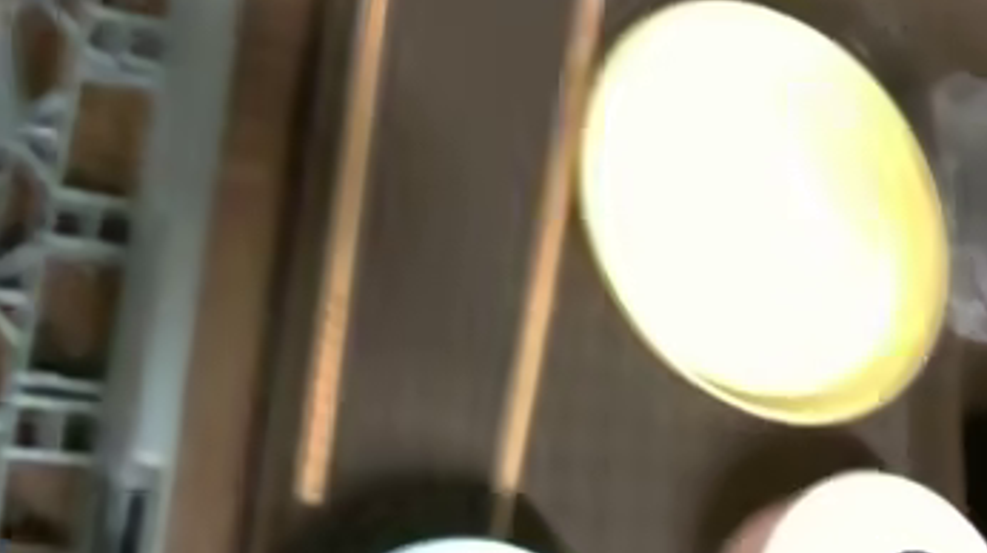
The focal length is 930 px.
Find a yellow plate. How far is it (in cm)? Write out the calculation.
Location: (760, 206)
Edges: (662, 13), (861, 411)
Apparent size = √((861 − 662)² + (411 − 13)²) = 445 px
Real size ≈ 18.9 cm
Distance = focal length × real size / apparent size = 930 × 18.9 / 445 = 39.5 cm
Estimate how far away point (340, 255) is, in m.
0.339
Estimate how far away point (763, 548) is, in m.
0.339
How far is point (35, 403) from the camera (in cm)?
28.3
